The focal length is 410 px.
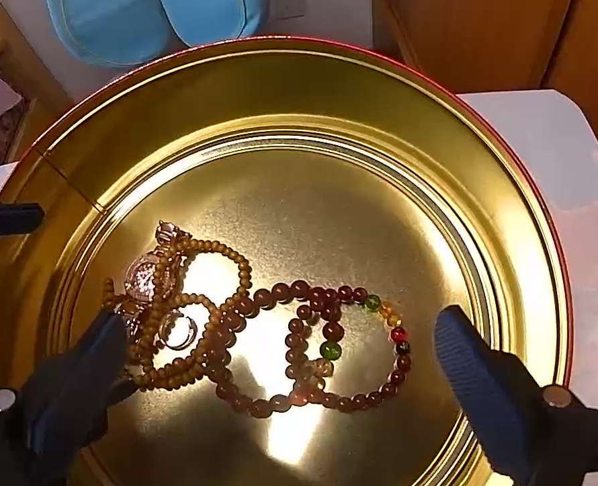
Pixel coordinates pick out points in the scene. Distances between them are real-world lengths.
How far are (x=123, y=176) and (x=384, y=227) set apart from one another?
16.5cm

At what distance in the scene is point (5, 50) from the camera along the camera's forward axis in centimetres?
86.0

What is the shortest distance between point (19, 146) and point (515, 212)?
1238 millimetres

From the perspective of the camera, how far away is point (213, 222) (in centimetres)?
24.0

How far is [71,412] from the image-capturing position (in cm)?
7.7

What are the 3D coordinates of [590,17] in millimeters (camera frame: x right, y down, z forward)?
(261, -188, 252)

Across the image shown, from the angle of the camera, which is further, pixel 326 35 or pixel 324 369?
pixel 326 35

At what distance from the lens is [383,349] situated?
19.7cm

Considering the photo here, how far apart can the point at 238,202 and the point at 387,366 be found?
0.416 ft

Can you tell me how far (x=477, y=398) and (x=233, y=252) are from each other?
165 millimetres

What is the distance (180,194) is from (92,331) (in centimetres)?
16.4

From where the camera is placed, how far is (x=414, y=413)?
0.182m

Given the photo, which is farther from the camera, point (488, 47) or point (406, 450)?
point (488, 47)

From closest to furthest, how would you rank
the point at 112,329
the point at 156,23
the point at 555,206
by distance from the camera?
the point at 112,329, the point at 555,206, the point at 156,23

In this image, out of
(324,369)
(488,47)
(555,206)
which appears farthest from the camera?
(488,47)

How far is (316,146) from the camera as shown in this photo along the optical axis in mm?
246

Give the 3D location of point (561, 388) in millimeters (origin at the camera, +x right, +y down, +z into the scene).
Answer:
(61, 36, 77)

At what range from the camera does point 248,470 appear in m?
0.181

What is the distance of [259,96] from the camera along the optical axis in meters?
0.229

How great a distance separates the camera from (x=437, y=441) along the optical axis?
174 mm

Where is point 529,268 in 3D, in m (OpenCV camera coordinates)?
(0.099, 0.013, 0.156)

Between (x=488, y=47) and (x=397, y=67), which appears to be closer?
(x=397, y=67)

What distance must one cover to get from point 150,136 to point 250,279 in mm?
108
